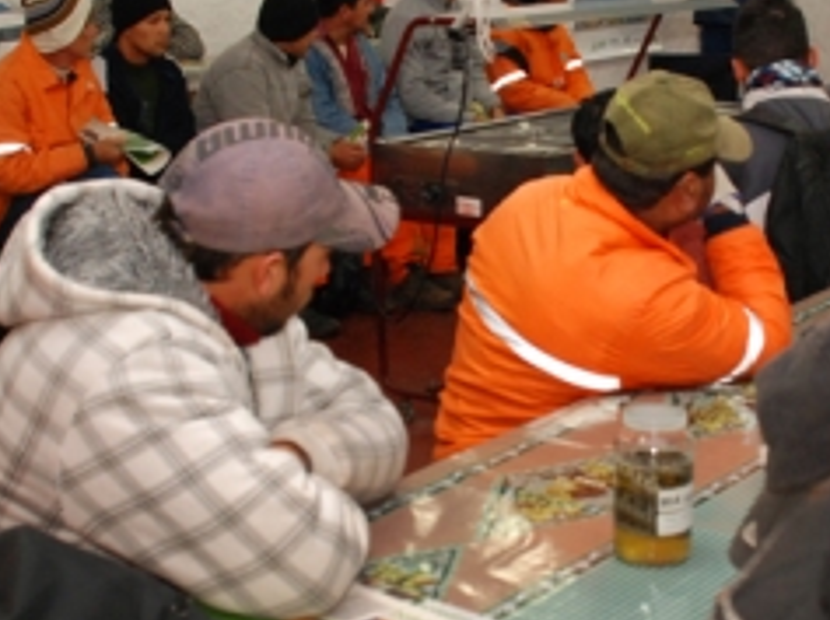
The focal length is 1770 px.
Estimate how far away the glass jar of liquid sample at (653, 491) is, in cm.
219.7
